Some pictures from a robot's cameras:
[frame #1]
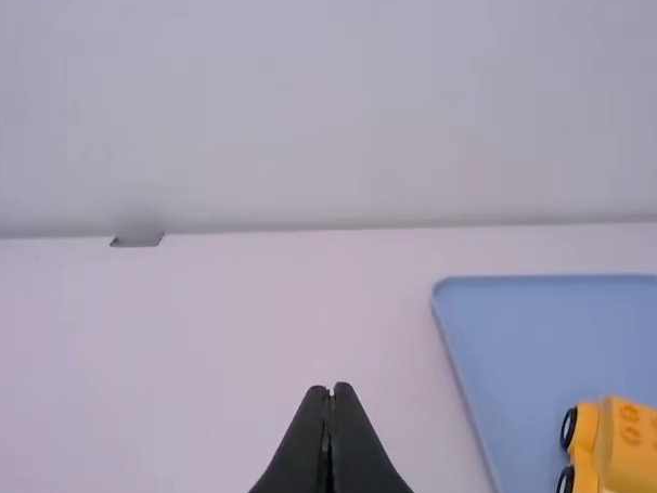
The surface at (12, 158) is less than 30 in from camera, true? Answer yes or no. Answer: yes
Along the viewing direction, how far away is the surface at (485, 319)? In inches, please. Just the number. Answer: 16.2
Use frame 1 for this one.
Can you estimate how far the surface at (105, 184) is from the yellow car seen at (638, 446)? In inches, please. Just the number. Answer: 24.0
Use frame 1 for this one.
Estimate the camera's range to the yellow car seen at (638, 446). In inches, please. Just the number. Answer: 8.9
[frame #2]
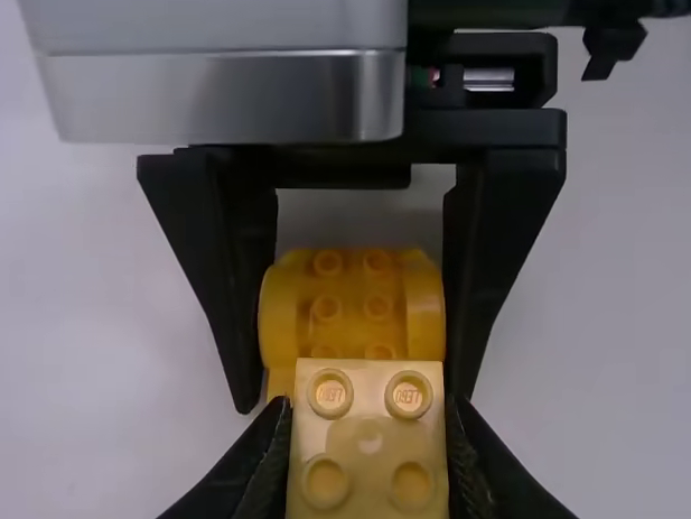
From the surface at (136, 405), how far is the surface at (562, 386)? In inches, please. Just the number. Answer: 5.7
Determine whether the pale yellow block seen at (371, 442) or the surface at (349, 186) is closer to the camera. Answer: pale yellow block seen at (371, 442)
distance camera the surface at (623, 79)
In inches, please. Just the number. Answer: 8.3
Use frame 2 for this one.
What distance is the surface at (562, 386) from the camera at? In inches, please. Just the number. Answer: 5.6
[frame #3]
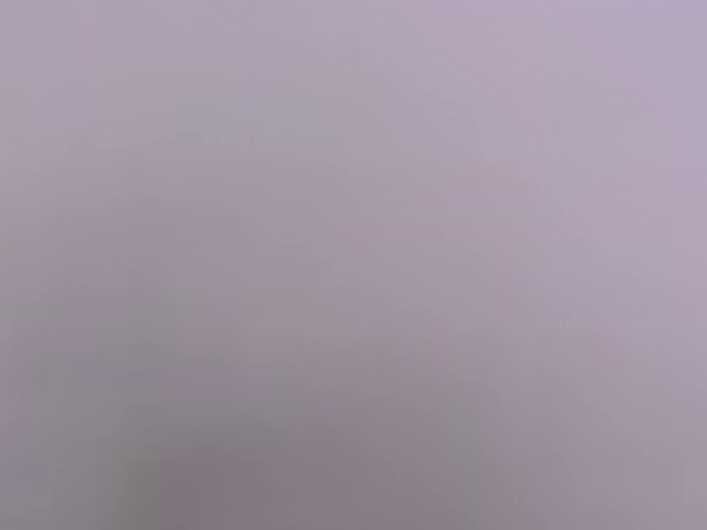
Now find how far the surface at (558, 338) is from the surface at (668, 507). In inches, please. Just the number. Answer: 1.3
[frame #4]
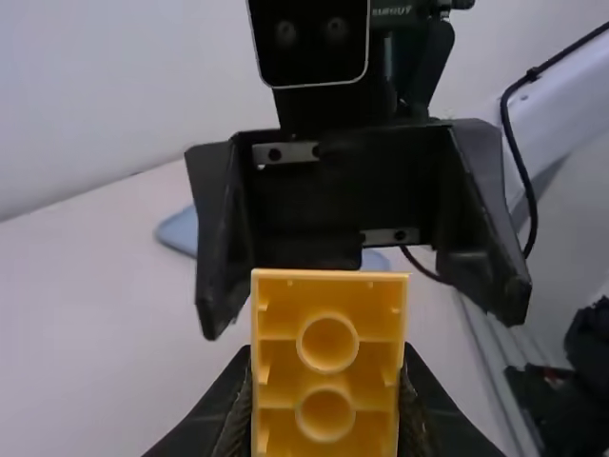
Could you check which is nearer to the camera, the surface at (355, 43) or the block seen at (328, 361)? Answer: block seen at (328, 361)
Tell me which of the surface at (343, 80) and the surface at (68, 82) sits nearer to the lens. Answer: surface at (343, 80)
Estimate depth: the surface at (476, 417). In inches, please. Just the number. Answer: 17.9
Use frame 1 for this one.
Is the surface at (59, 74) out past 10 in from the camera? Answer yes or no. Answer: yes
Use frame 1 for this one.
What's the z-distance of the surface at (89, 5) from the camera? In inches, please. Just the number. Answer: 18.3
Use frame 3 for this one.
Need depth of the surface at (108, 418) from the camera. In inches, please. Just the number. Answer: 5.6
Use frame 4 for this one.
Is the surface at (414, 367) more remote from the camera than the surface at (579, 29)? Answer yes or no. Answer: no
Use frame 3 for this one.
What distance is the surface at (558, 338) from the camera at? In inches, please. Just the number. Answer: 6.4
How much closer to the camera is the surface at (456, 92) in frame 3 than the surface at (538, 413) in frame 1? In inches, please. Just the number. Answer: 6.2
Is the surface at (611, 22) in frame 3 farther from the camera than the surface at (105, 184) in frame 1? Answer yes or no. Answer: no
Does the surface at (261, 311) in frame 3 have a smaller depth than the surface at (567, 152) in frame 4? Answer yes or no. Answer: yes
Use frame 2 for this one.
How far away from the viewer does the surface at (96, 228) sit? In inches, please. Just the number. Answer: 7.4
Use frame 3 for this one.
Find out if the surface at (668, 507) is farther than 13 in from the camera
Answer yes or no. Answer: no
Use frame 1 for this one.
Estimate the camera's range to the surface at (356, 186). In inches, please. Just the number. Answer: 22.8
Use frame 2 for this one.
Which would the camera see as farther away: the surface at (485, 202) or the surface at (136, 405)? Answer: surface at (136, 405)
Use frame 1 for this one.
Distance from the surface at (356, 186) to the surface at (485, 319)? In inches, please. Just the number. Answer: 10.0
